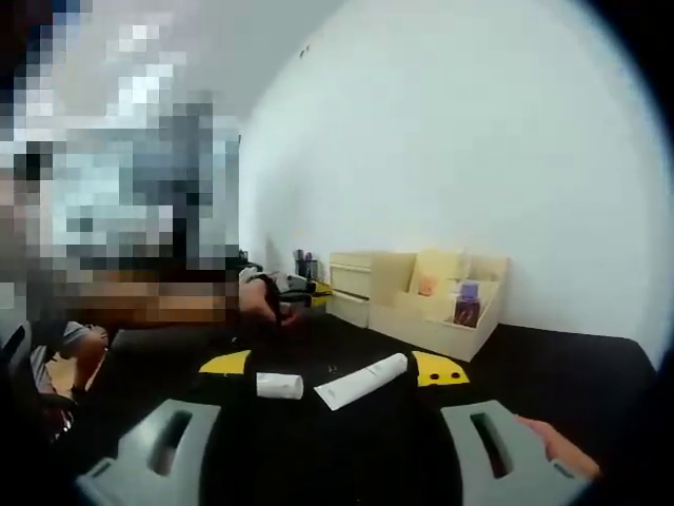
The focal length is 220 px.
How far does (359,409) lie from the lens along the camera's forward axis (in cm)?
18.4

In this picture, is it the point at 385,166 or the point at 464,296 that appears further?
the point at 385,166

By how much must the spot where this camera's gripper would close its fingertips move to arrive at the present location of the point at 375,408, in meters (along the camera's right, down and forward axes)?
(0.030, 0.103, 0.057)

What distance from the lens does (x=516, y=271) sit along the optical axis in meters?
0.350

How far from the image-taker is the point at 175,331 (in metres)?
0.329

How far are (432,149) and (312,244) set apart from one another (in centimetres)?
64.3

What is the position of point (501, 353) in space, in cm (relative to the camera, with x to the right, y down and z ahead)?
(26.3, 15.9, 25.2)

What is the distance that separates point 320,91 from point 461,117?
803 millimetres

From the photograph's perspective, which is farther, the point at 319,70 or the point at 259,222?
the point at 259,222

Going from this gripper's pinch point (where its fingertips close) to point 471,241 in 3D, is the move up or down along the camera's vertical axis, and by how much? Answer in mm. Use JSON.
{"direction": "up", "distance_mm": 80}

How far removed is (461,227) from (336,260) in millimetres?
303

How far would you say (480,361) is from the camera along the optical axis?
0.247 m

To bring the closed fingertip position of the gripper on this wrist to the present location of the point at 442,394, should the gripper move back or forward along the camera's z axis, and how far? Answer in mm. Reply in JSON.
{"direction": "back", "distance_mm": 60}

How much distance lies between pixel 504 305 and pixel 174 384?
0.591m

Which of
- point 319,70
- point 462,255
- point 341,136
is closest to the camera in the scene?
point 462,255

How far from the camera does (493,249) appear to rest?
1.292 feet

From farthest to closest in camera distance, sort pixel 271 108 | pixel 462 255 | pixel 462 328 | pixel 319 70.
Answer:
pixel 271 108 → pixel 319 70 → pixel 462 255 → pixel 462 328

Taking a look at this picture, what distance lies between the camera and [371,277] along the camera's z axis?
0.415 metres

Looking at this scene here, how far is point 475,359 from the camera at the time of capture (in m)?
0.254

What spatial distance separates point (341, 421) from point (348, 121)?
89.6 cm

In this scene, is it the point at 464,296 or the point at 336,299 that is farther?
the point at 336,299

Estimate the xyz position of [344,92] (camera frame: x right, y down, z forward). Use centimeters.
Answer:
(4.1, -68.4, 76.8)

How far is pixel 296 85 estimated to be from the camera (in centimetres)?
114.3

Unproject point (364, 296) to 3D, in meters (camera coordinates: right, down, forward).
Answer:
(0.058, 0.086, 0.430)

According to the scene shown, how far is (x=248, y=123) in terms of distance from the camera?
207.7 centimetres

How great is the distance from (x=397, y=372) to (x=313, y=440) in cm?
13.4

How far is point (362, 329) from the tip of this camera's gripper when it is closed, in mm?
306
